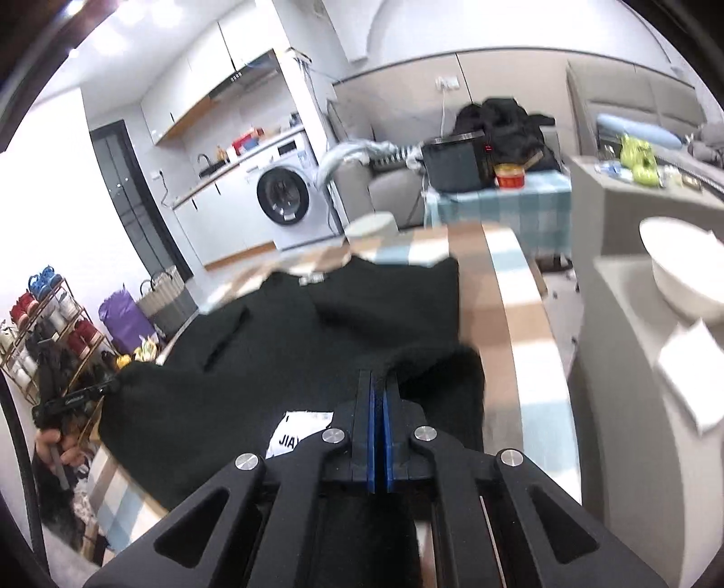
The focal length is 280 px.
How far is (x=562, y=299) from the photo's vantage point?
823 millimetres

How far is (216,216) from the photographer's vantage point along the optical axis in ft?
7.749

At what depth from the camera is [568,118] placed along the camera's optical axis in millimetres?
1525

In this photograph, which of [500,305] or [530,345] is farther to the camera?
[500,305]

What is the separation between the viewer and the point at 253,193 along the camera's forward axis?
209.2cm

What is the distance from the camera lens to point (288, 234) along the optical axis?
2216 millimetres

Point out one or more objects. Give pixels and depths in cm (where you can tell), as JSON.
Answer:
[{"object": "black box", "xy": [457, 163], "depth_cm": 86.8}, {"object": "white label", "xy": [301, 430]}, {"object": "white bowl", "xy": [683, 267]}]

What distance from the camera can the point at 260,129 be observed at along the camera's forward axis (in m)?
2.181

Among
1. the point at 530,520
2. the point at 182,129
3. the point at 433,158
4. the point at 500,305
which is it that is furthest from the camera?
the point at 182,129

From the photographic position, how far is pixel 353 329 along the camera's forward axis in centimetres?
32.3

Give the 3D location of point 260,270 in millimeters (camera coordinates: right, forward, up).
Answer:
(-293, 673, 109)

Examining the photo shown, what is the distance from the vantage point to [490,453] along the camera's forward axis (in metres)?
0.170

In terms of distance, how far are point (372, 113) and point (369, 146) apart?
2.357ft

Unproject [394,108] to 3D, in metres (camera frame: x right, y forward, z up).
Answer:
(0.184, 1.877, 1.732)

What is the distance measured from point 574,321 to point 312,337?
0.831m

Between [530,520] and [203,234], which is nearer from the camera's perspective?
[530,520]

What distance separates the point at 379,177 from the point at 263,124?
166.6 centimetres

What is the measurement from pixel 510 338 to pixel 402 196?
1.520 m
